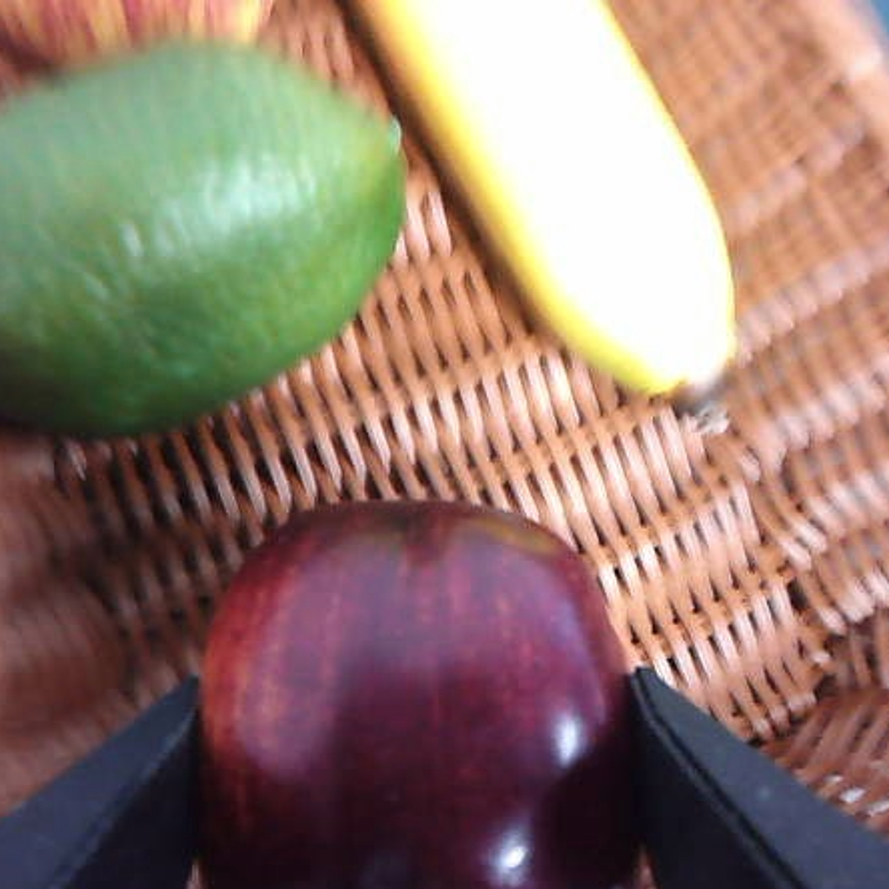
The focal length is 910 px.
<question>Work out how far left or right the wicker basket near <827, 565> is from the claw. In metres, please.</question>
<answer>right 0.081 m</answer>
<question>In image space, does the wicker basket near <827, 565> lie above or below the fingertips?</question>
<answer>above</answer>
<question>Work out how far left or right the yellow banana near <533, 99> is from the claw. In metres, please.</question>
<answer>right 0.019 m</answer>
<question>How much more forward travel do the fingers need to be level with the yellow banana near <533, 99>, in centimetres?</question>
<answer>7.4 cm</answer>
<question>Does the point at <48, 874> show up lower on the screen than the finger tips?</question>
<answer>yes</answer>
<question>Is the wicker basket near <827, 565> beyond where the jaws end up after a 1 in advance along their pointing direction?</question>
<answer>yes</answer>
